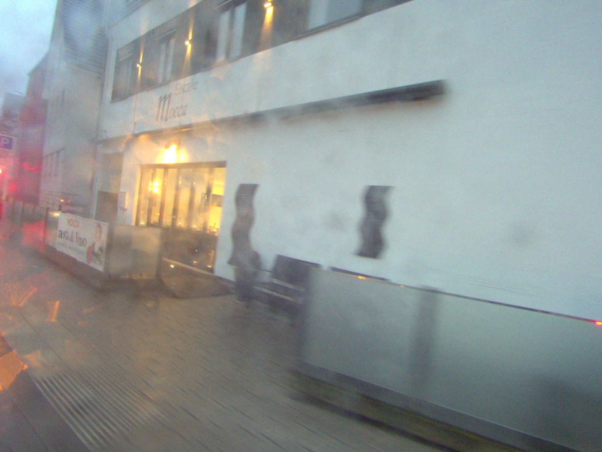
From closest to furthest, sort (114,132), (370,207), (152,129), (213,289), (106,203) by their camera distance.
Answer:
(370,207)
(213,289)
(152,129)
(114,132)
(106,203)

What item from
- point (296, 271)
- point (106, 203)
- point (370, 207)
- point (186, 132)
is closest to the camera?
point (370, 207)

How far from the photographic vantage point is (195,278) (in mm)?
7422

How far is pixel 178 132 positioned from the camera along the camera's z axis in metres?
9.18

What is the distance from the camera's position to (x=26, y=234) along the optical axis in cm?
1075

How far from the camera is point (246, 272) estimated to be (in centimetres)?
653

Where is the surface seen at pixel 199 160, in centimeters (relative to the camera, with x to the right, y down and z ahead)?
(-234, -146, 861)

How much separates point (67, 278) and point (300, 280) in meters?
4.43

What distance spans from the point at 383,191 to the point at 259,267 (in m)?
2.62

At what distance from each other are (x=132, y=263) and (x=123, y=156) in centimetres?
778

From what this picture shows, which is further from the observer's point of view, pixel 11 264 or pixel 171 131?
pixel 171 131

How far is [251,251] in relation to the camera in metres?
6.68

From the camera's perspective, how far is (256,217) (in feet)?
23.2

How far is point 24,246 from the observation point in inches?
395

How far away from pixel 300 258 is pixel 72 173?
1522 centimetres

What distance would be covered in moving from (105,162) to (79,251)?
7.03 metres

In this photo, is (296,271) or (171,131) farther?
(171,131)

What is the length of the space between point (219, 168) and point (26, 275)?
411cm

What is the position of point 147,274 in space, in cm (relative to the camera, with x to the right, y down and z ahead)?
(-278, 86, 668)

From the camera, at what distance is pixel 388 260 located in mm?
5216

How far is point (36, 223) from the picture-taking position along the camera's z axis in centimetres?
1001

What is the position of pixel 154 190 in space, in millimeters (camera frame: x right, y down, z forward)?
(-4091, -961, 10378)

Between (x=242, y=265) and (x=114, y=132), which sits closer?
(x=242, y=265)
